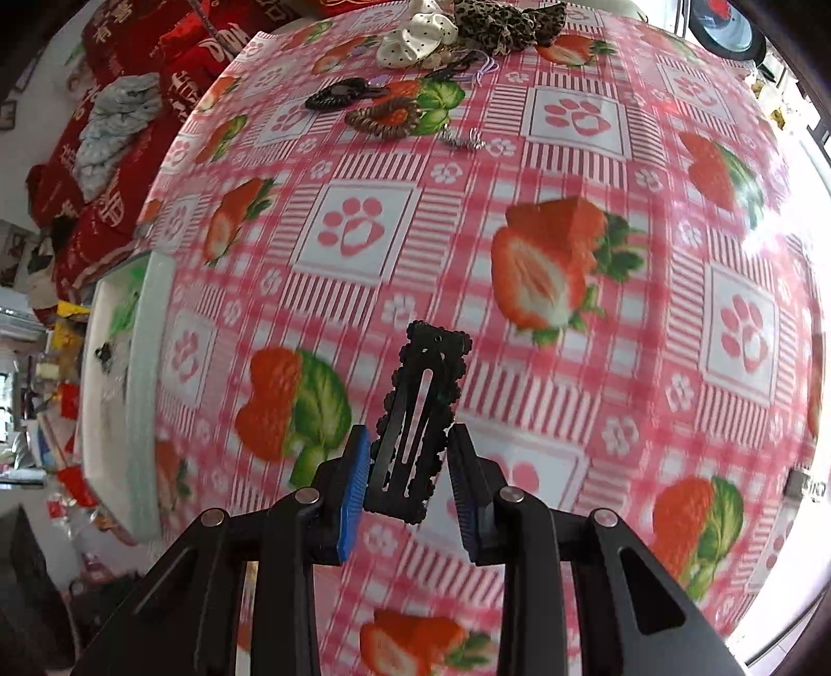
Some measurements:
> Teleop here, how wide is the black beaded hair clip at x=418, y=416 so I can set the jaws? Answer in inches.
Approximately 1.0 in.
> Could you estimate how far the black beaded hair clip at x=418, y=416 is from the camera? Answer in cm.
The depth is 12.3 cm.
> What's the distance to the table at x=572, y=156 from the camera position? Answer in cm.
The table at x=572, y=156 sits about 14.9 cm away.
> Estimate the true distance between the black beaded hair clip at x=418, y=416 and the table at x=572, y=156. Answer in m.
roughly 0.177 m
